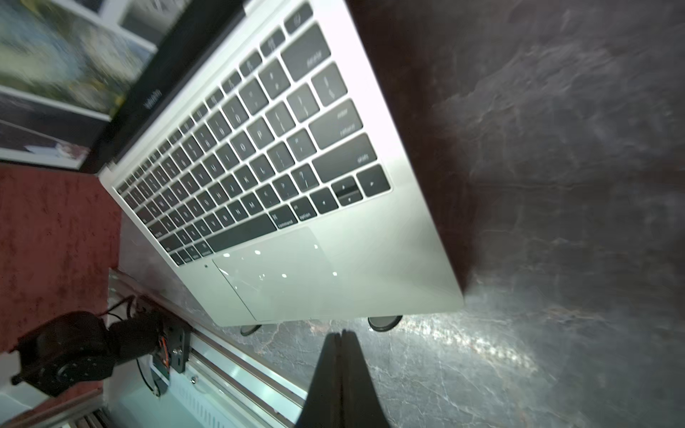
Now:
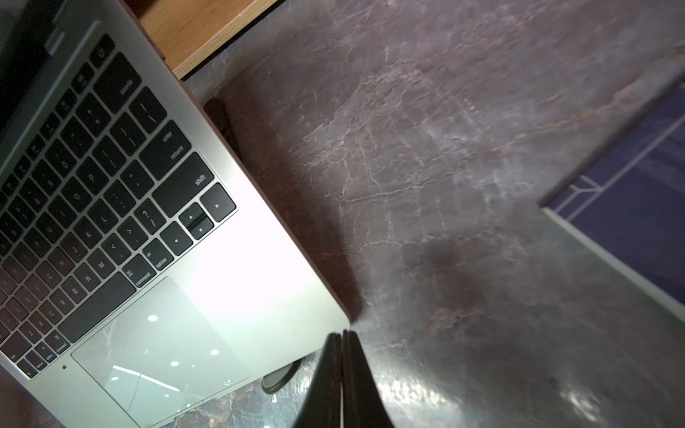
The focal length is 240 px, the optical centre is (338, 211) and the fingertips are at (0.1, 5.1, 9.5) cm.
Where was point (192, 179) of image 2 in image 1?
[355, 156]
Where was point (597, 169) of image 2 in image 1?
out of view
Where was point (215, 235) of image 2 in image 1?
[361, 207]
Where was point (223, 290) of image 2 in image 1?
[354, 247]
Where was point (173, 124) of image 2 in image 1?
[351, 102]
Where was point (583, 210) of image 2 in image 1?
out of view
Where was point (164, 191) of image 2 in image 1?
[324, 160]
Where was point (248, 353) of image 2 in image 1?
[357, 301]
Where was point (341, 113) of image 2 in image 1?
[485, 86]
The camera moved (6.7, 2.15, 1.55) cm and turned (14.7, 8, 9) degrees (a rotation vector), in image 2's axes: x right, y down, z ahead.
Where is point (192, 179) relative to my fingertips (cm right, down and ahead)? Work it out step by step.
Match in image 1: (355, 156)
Lens distortion: small
Without the rotation = (355, 156) rotated by (-14.7, -8, -9) degrees = (318, 219)
Parallax in x = 318 - 192 = 126 px
Pixels from centre = 318 - 338 = -20 px
Depth = (focal length × move right - pixels from centre × move ahead) / parallax = (240 × 6.7 - (-20) × 1.55) / 126 = (1608 - (-31)) / 126 = 1639 / 126 = 13.0 cm
Right of the camera = (x - centre x) × depth / focal length = (192 - 338) × 13.0 / 240 = -7.9 cm
Down from the camera = (y - centre y) × depth / focal length = (179 - 211) × 13.0 / 240 = -1.7 cm
Offset = (right, down, depth) - fingertips = (-7.9, -1.7, 13.0) - (0.1, 5.1, 9.5) = (-8.0, -6.8, 3.5) cm
Is that point where the fingertips would close? no
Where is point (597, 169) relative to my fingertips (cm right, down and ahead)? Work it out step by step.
Match in image 1: out of view, so can't triangulate
Depth by eye ≈ 11.1 cm
Right of the camera = (x - centre x) × depth / focal length = (597 - 338) × 11.1 / 240 = 12.0 cm
Down from the camera = (y - centre y) × depth / focal length = (169 - 211) × 11.1 / 240 = -1.9 cm
Offset = (right, down, depth) - fingertips = (12.0, -1.9, 11.1) - (0.1, 5.1, 9.5) = (11.9, -7.0, 1.6) cm
Is that point where the fingertips would close? no
